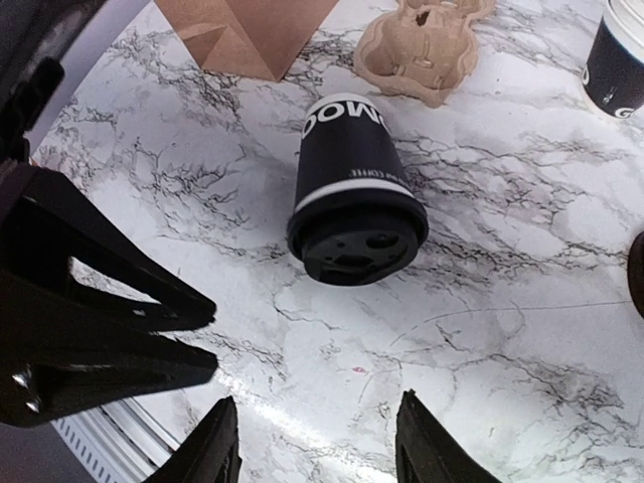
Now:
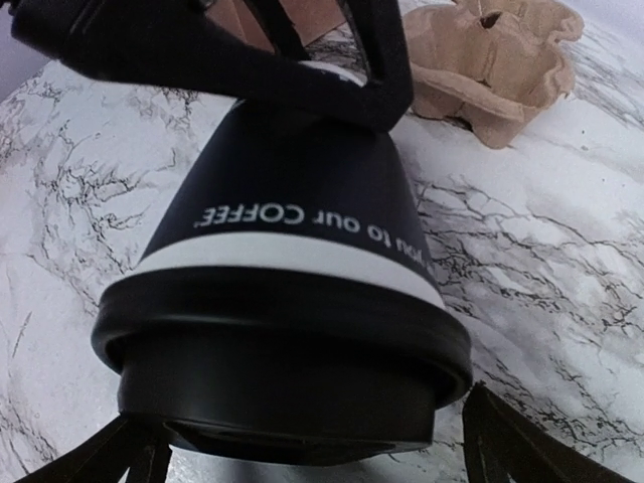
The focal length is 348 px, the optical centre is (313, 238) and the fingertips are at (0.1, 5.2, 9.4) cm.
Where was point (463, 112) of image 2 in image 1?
[410, 93]
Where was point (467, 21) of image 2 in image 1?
[409, 17]
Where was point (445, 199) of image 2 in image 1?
[407, 147]
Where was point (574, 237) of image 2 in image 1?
[486, 155]
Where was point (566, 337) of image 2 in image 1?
[482, 211]
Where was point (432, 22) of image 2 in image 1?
[383, 31]
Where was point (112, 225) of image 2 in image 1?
[219, 201]
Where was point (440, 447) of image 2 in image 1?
[423, 271]
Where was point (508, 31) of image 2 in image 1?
[435, 25]
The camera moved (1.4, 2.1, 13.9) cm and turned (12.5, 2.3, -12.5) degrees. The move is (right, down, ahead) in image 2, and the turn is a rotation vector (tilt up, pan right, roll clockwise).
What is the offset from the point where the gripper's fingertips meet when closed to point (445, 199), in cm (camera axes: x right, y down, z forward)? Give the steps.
Same point in image 1: (407, 147)
Lens distortion: small
Corrected for the turn = (407, 147) rotated by (-12.5, -2.3, 12.5) degrees = (399, 245)
Shift in x = 399 − 445 = -46 px
Pixels from centre = 399 − 313 = 86 px
Depth = (focal length × move right − pixels from centre × move ahead) ÷ shift = (348 × 1.4 − 86 × 13.9) ÷ (-46) = (487.2 − 1195.4) ÷ (-46) = -708.2 ÷ (-46) = 15.4 cm
Right of the camera ≈ 6.2 cm
Down from the camera ≈ -1.8 cm
From the fingertips = (right, down, depth) − fingertips = (6.2, -1.8, 15.4) − (0.1, 5.2, 9.4) = (6.1, -7.0, 6.0) cm
Between the fingers? no
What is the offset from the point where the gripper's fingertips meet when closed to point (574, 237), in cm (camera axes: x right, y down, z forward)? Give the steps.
Same point in image 1: (486, 155)
Lens distortion: too large to triangulate
Estimated depth ≈ 13.6 cm
Right of the camera ≈ 12.6 cm
Down from the camera ≈ 0.0 cm
From the fingertips = (right, down, depth) − fingertips = (12.6, 0.0, 13.6) − (0.1, 5.2, 9.4) = (12.5, -5.2, 4.2) cm
Between the fingers? no
